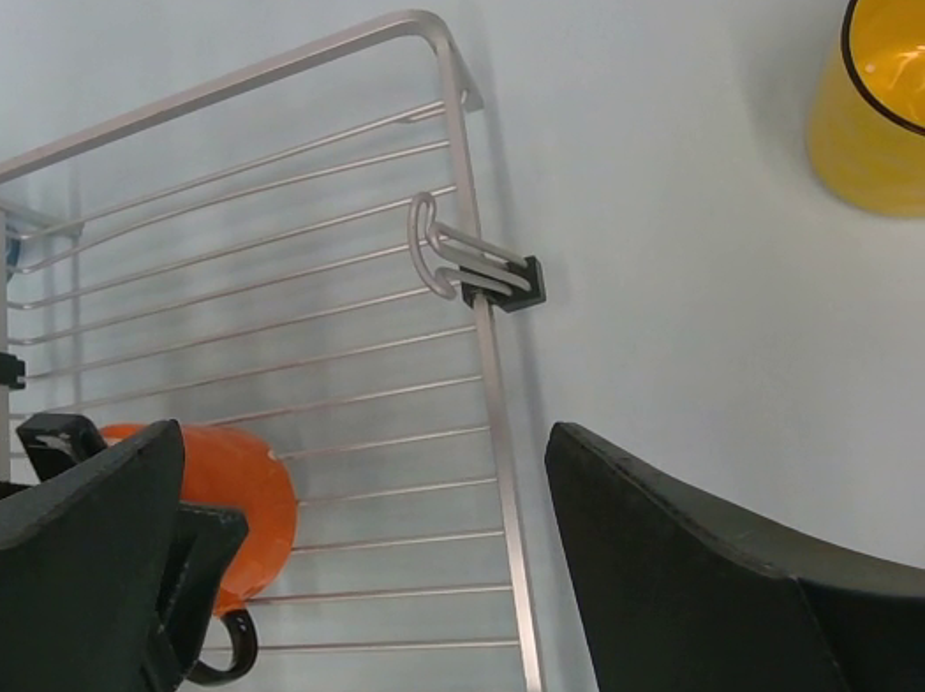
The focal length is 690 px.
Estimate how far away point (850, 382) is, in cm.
29.7
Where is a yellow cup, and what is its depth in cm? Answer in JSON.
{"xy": [867, 115], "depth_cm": 24.2}
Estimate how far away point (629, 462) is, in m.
0.118
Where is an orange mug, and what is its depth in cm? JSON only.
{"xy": [233, 471], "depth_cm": 31.7}
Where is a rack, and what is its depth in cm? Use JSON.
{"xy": [258, 294], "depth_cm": 42.1}
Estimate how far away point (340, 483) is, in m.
0.383
